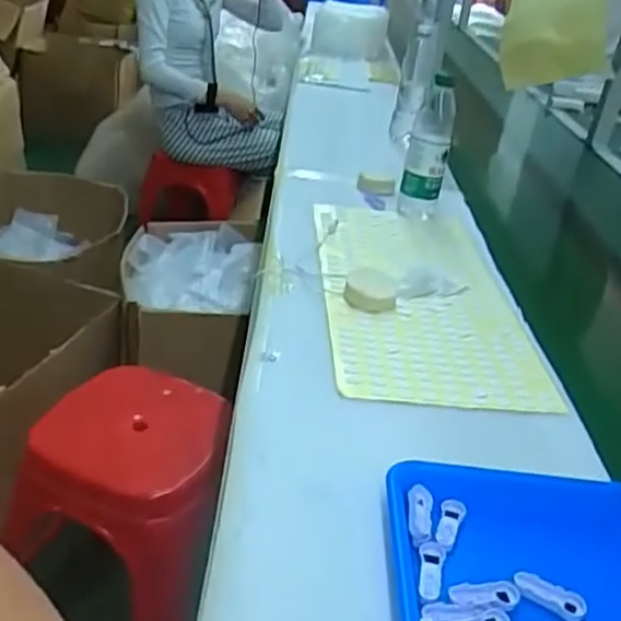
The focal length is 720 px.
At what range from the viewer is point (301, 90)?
206.2 cm

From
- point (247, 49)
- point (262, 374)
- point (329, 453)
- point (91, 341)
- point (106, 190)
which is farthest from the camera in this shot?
point (247, 49)

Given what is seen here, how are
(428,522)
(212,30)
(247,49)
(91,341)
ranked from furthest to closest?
(247,49)
(212,30)
(91,341)
(428,522)

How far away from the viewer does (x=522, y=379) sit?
79.6 cm

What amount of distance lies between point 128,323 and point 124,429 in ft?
1.163

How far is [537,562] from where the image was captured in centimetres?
57.3

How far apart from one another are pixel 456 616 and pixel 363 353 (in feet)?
1.123

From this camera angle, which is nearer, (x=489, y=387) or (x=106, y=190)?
(x=489, y=387)

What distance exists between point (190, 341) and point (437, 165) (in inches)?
23.41

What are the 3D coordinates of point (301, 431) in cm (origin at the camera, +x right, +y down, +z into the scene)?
(-0.9, 11.1, 66.6)

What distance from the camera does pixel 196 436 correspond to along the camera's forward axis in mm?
1116

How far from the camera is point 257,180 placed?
2403 millimetres

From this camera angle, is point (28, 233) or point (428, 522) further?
point (28, 233)

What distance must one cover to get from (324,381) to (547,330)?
1775mm

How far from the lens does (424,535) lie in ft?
1.828

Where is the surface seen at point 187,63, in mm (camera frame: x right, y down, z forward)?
(-396, -793, 2307)

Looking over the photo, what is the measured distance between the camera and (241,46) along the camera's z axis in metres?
2.788

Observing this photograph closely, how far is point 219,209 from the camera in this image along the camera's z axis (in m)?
2.339

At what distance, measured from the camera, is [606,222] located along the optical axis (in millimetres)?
2087

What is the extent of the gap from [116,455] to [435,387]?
0.559 m

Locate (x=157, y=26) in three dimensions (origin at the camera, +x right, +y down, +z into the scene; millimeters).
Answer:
(-466, -867, 2190)

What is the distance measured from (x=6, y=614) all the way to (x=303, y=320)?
561mm
